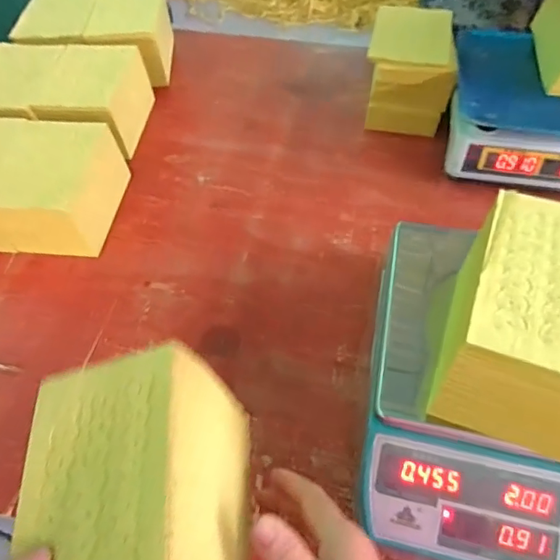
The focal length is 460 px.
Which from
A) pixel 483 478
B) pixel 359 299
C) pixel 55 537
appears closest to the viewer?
pixel 55 537

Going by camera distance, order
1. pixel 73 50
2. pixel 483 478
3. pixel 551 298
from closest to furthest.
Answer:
pixel 551 298 < pixel 483 478 < pixel 73 50

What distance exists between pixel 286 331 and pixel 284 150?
0.342m

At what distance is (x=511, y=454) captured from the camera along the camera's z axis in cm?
39.0

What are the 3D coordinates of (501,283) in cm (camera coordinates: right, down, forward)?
(16.4, 0.2, 34.5)

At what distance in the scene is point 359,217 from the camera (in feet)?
2.169

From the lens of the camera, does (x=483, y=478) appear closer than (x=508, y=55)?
Yes

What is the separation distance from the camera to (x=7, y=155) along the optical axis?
619 millimetres

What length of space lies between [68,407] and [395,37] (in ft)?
2.136

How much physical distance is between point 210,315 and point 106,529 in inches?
12.50

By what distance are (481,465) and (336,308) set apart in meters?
0.238

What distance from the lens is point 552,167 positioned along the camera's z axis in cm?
62.8

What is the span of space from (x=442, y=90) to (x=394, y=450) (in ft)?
1.768

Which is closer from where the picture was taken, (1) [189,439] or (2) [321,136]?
(1) [189,439]

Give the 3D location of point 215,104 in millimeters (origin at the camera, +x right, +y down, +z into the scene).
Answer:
(-115, -314, 817)

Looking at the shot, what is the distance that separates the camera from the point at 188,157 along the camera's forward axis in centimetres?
74.2

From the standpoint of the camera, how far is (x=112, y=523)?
0.912 ft

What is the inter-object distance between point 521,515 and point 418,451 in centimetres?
9.5

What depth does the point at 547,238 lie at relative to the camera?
14.45 inches

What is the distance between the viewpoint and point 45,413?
0.341 metres

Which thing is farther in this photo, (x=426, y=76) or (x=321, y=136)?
(x=321, y=136)

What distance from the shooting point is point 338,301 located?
0.581 meters

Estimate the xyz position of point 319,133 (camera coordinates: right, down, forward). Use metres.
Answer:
(0.069, -0.255, 0.796)
